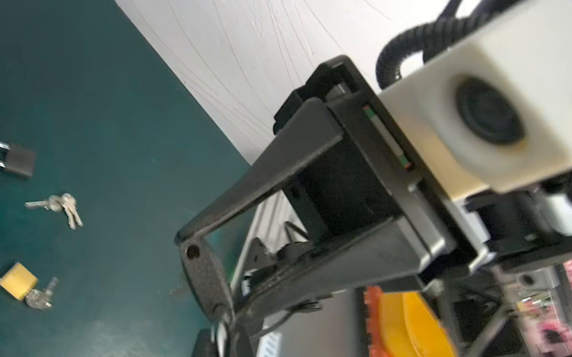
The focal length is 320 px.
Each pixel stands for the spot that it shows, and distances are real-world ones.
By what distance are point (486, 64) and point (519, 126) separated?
0.015 meters

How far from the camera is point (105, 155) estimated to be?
1.355 feet

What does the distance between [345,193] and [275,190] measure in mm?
31

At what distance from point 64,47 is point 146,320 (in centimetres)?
39.0

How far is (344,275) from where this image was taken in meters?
0.132

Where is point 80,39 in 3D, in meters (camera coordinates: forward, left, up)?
(0.456, 0.330, 0.210)

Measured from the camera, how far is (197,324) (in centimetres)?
43.9

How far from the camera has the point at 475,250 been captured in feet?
0.488

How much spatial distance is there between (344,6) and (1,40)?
0.538 meters

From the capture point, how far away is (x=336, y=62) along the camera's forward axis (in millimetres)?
156

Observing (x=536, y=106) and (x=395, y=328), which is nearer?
(x=536, y=106)

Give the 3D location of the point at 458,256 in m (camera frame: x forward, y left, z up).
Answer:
(0.152, -0.068, -0.030)

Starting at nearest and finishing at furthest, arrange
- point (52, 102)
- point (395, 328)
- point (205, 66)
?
1. point (52, 102)
2. point (205, 66)
3. point (395, 328)

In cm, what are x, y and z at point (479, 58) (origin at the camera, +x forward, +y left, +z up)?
(8.3, -4.2, 2.5)

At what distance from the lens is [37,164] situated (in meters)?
0.330

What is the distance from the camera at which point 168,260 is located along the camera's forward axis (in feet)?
1.438

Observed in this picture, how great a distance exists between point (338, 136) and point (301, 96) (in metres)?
0.038

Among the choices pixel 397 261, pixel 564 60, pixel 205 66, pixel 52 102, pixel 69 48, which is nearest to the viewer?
pixel 564 60

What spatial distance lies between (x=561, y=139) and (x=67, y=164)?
436mm

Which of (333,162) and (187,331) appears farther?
(187,331)

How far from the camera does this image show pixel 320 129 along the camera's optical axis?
13.9cm

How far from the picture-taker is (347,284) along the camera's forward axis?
0.133 metres

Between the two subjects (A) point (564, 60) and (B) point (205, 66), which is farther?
(B) point (205, 66)
